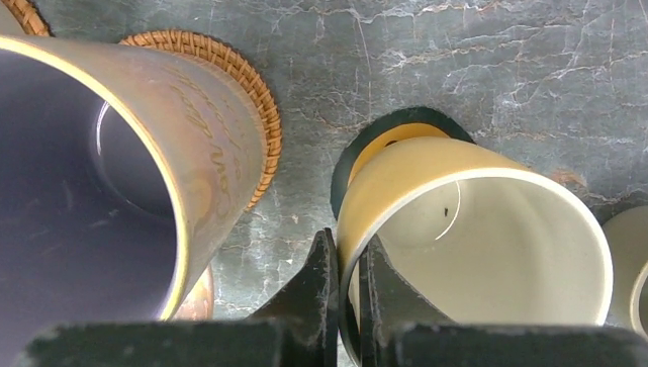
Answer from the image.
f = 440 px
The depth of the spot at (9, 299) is 5.2 in.
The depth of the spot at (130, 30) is 8.5 in.
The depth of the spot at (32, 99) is 6.1 in.
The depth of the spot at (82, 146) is 8.0 in.
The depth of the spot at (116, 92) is 3.8 in.
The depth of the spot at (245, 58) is 8.5 in.
